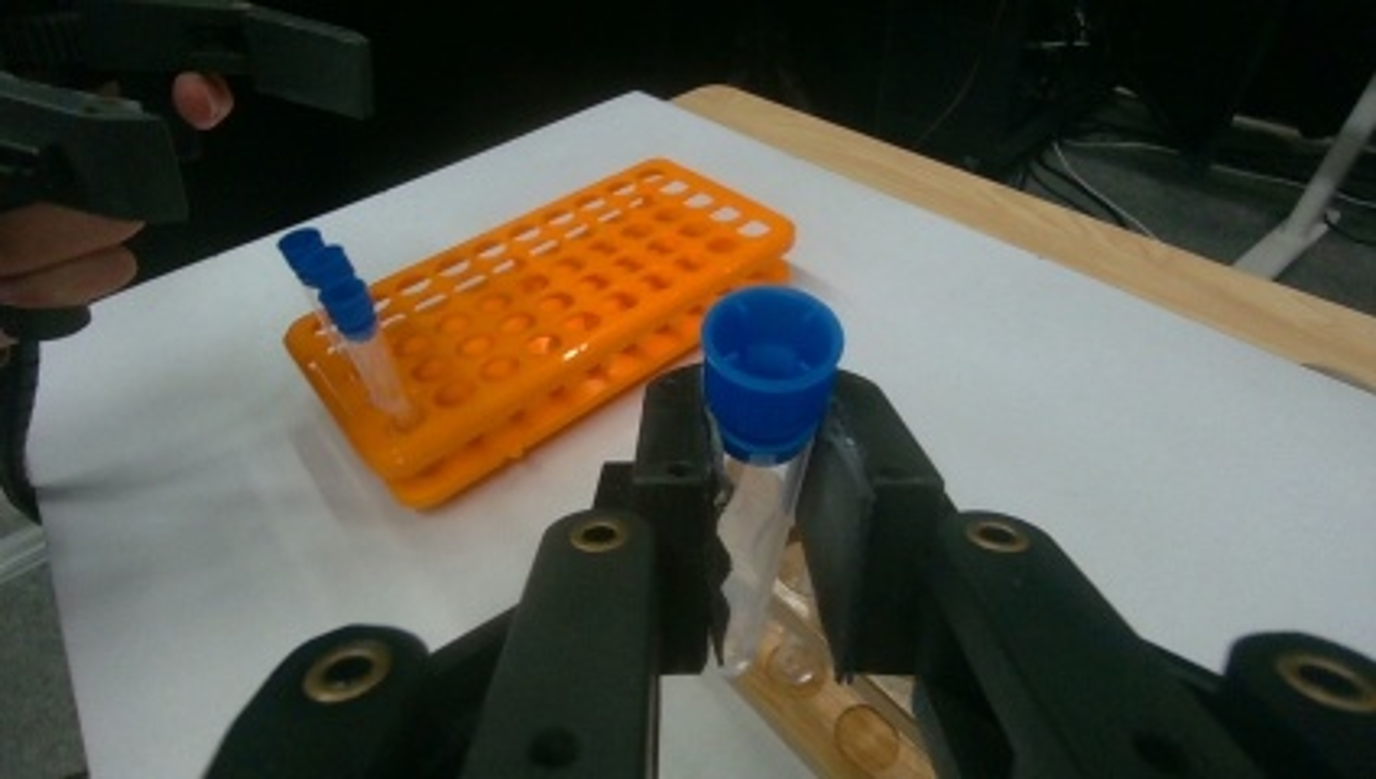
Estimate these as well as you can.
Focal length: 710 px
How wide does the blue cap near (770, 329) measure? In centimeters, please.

Roughly 1.2 cm

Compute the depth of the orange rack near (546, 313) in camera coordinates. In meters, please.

Roughly 0.339 m

